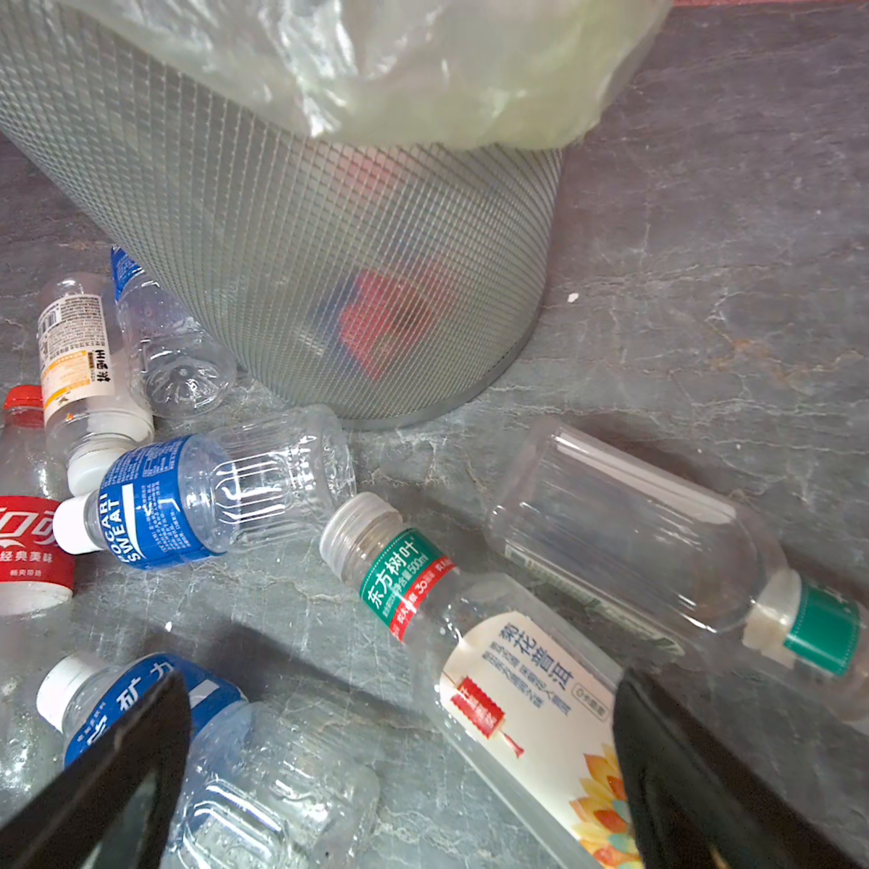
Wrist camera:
Prompt: After a horizontal flip of this photo, the gripper would be on which side of the blue-labelled bottle @ (241, 487): right or left?
(A) right (B) left
Response: (B)

Prompt: If a vertical line through the gripper splits the frame and I delete the piece holding the blue-labelled bottle @ (241, 487), is it the left or right piece that gets deleted?
(A) left (B) right
Response: (A)

